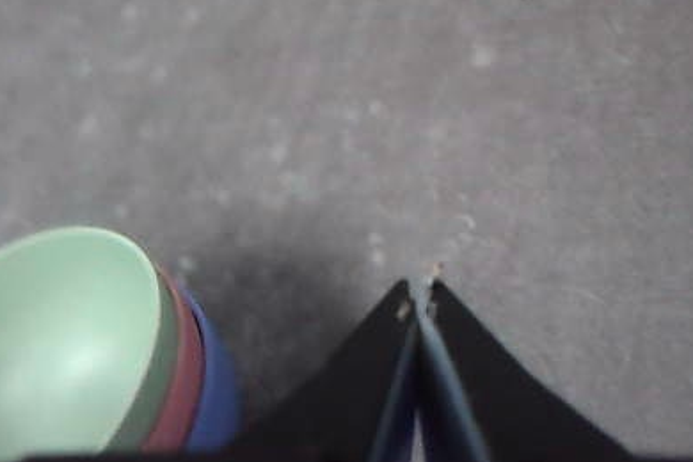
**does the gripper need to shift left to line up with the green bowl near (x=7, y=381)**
Yes

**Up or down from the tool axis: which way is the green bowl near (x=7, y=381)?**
down

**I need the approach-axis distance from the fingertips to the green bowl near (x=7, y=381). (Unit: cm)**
21

